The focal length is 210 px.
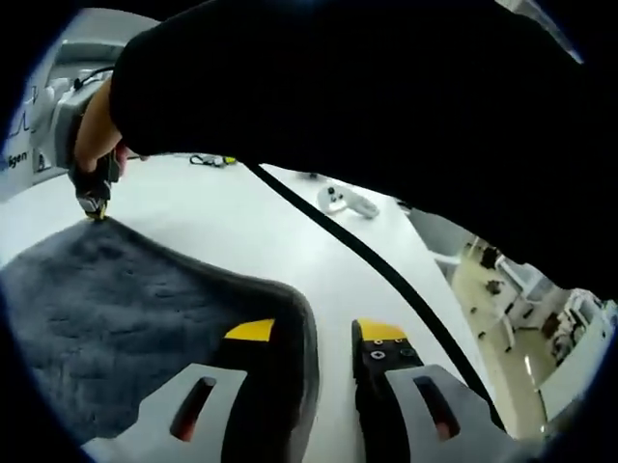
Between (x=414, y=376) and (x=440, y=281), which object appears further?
(x=440, y=281)

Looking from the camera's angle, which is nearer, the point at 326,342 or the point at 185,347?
the point at 185,347

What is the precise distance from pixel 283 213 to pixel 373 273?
18.1 cm

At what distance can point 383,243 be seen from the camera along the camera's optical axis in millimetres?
310

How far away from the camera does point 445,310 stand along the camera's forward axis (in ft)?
0.567

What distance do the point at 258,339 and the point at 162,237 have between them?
0.177 m

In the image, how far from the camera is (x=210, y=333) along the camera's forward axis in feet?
0.323

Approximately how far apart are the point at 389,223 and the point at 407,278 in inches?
8.73

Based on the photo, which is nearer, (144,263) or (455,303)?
(144,263)

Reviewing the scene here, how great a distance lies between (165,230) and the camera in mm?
198

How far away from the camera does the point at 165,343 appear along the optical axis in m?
0.080

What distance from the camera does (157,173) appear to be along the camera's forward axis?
0.454m

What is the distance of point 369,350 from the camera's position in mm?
77

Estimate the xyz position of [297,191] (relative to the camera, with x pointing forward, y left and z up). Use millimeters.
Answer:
(512, 37, 101)

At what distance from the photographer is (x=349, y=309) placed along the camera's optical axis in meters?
0.157

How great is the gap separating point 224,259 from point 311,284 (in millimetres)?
84

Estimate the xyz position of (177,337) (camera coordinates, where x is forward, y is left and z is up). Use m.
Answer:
(0.087, 0.078, -0.061)

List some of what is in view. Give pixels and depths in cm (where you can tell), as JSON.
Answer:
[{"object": "towel", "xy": [106, 318]}, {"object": "table", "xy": [261, 231], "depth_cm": 25.4}, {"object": "cable", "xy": [391, 275]}]
